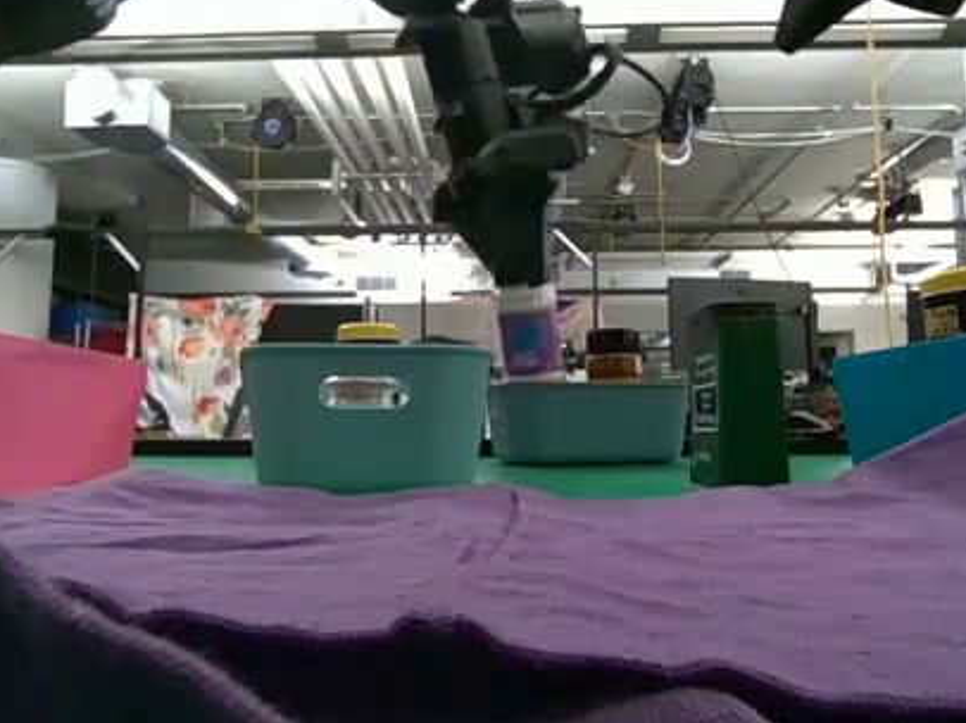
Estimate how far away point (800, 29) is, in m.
0.499
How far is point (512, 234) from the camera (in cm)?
57.0
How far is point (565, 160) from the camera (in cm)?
52.1
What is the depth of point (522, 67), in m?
0.611
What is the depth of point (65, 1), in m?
0.460
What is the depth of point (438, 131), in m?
0.604
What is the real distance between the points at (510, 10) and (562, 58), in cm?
5.5
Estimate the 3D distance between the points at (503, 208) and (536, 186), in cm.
2.8
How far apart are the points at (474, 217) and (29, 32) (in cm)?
32.0
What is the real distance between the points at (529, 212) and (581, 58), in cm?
14.7
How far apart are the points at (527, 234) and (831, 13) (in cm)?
24.4
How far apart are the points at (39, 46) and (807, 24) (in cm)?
48.7
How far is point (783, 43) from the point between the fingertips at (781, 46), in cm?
0.8
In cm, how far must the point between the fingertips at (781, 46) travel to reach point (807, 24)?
2.1
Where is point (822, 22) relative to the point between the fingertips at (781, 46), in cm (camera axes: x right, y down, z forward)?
2.0, -0.9, -1.6
